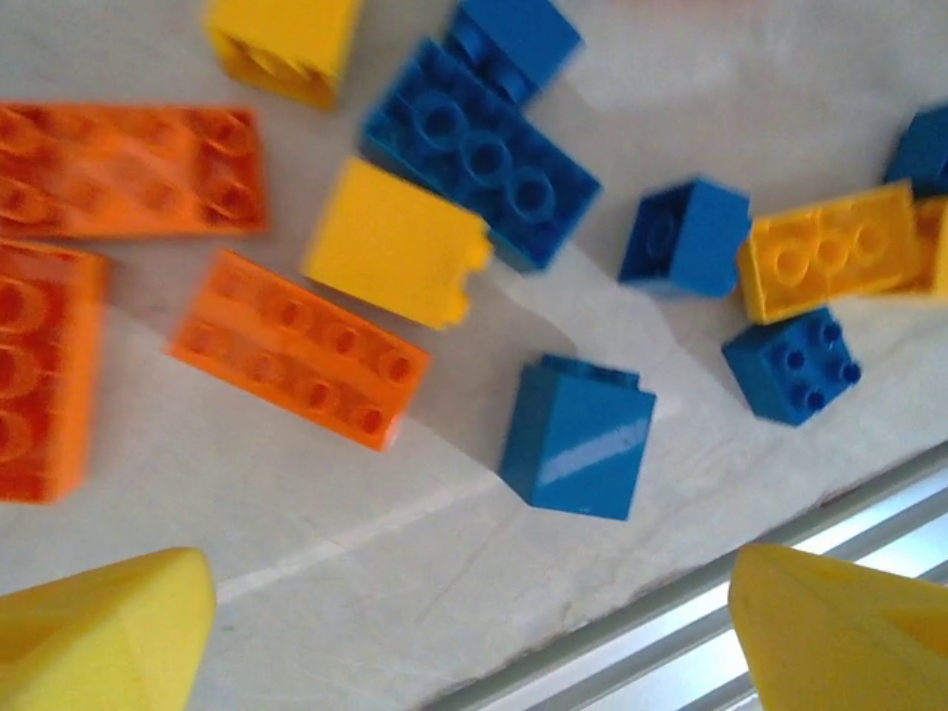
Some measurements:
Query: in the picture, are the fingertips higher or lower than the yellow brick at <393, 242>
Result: Lower
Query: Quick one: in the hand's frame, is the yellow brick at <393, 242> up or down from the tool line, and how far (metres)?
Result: Up 0.03 metres
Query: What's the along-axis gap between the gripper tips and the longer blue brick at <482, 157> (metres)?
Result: About 0.10 metres
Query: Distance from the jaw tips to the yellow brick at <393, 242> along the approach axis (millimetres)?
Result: About 78 millimetres
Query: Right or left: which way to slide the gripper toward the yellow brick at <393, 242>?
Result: Left
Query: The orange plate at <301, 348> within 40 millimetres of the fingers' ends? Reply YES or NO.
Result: NO
